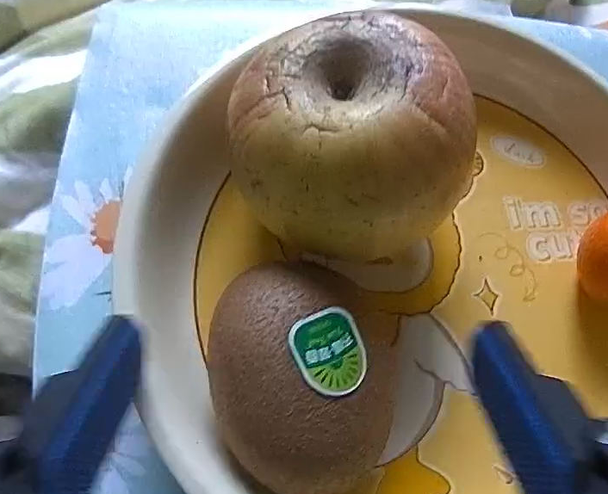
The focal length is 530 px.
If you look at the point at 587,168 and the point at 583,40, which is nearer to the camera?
the point at 587,168

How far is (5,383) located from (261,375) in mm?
633

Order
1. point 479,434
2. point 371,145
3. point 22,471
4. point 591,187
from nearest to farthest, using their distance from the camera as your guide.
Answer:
point 22,471
point 371,145
point 479,434
point 591,187

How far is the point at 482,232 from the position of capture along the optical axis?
7.15 inches

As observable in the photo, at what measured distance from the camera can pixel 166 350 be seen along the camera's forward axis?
13.8cm

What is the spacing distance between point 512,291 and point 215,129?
11.4 cm

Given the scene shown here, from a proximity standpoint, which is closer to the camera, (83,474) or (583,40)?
(83,474)

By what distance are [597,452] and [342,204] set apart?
0.262 feet

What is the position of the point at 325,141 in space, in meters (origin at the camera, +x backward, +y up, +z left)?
(-0.122, 0.025, -0.005)

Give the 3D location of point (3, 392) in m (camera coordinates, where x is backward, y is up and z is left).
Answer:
(-0.599, -0.200, 0.391)

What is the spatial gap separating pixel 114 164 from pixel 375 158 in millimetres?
110

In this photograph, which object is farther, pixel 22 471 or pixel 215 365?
pixel 215 365

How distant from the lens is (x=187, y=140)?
6.22 inches

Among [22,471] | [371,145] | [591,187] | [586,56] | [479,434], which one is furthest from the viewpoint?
[586,56]

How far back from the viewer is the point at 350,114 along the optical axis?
0.122m

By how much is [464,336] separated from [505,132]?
0.282ft

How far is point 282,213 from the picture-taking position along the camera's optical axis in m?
0.134

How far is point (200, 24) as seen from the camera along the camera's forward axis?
21.9cm

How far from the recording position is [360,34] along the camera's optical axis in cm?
13.4

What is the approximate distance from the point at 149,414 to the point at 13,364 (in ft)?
0.976

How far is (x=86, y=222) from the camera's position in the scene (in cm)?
17.8

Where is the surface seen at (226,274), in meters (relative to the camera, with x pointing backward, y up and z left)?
(-0.167, -0.009, 0.024)

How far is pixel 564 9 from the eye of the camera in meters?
0.470
